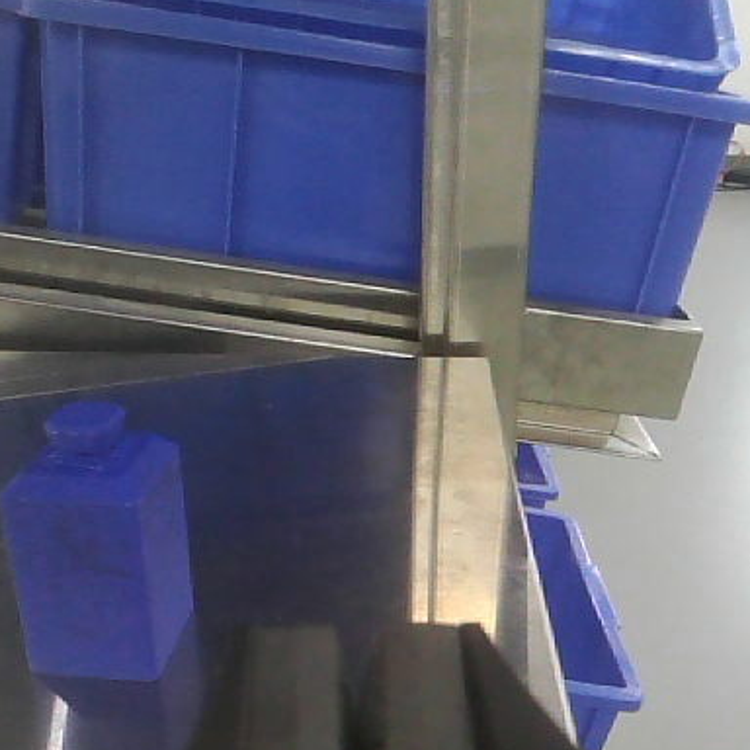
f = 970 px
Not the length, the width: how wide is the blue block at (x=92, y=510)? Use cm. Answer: About 5.5 cm
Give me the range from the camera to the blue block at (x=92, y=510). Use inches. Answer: About 11.5 in
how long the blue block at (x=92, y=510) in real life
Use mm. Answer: About 92 mm
